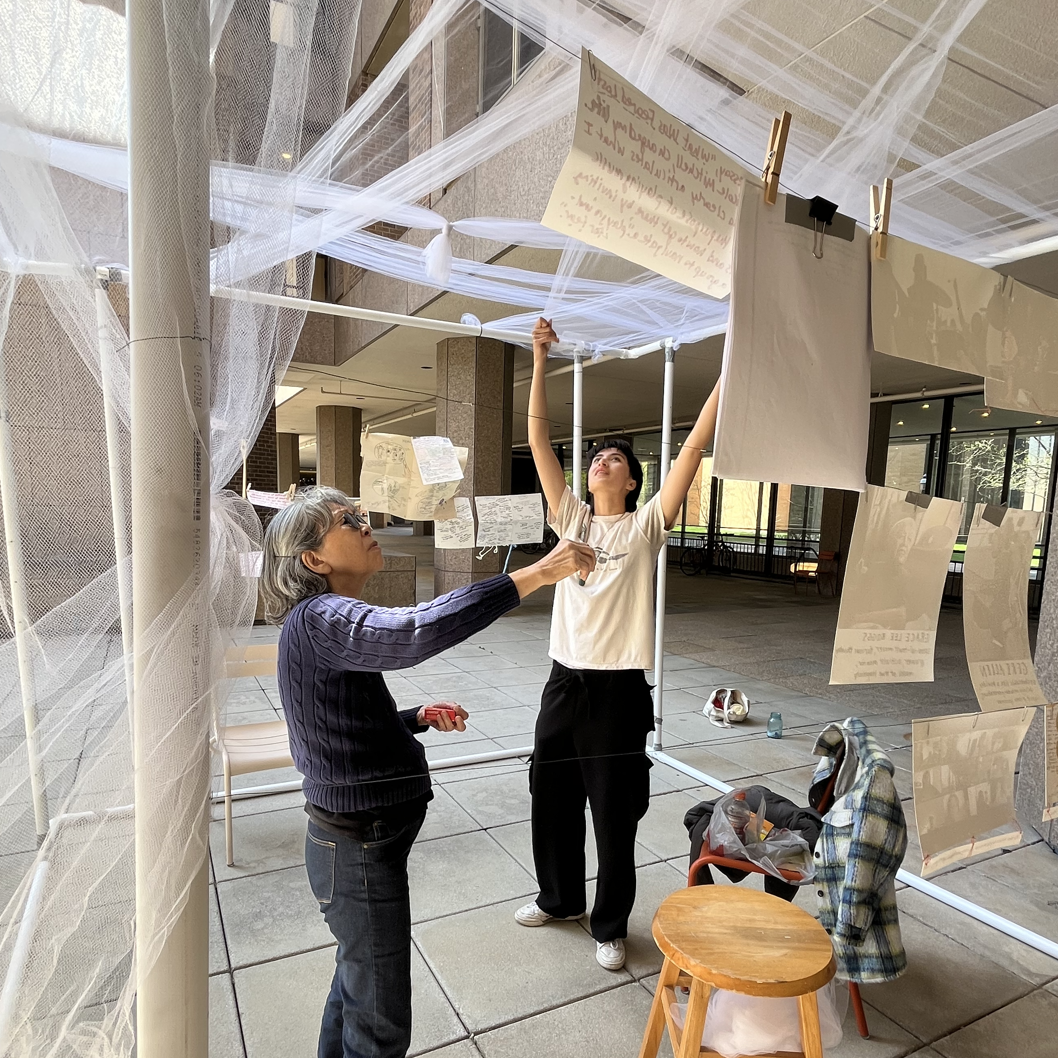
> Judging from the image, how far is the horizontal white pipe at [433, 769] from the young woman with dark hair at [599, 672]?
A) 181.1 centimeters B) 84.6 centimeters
A) 181.1 centimeters
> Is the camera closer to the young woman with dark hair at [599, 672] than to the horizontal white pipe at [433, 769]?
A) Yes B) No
A) Yes
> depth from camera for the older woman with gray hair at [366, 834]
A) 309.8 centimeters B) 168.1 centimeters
B) 168.1 centimeters
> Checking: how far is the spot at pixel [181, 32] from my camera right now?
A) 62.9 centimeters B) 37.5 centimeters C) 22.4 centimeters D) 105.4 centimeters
D) 105.4 centimeters
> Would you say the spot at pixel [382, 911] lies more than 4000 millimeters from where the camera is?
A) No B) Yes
A) No
